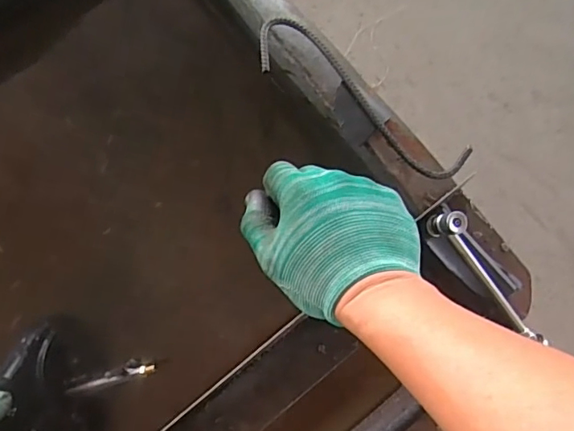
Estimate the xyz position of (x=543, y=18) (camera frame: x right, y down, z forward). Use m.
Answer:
(0.671, -0.517, 1.316)

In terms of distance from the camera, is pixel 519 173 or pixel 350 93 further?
pixel 519 173

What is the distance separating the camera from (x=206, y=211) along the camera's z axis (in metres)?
0.625

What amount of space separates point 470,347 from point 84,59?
1.761 ft

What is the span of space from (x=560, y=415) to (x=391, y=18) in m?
1.249

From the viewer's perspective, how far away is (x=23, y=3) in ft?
1.791

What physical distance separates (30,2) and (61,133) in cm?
14.4

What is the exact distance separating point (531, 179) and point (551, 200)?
72 millimetres

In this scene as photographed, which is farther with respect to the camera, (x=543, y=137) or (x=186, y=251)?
(x=543, y=137)

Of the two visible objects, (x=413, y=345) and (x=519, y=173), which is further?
(x=519, y=173)

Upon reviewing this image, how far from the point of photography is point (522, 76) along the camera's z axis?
1.342 meters

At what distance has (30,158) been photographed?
1.887 ft

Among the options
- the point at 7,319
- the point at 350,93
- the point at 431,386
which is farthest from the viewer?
the point at 7,319

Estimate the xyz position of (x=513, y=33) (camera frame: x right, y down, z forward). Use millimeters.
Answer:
(606, -488, 1344)

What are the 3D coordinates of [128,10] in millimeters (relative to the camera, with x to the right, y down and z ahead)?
(-188, -243, 593)

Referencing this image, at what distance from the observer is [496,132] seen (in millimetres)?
1319

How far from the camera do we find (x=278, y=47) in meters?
0.449

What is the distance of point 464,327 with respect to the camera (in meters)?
0.268

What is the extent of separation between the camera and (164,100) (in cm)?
61.7

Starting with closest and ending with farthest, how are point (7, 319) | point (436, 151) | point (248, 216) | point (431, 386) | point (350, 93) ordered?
point (431, 386)
point (248, 216)
point (350, 93)
point (7, 319)
point (436, 151)

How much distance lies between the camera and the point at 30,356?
45.3 cm

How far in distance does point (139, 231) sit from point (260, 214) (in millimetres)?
293

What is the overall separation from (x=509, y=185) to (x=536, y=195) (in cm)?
7.2
